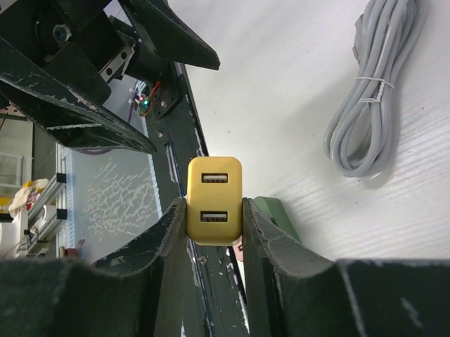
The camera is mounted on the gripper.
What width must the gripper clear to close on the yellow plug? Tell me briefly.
About 0.024 m.
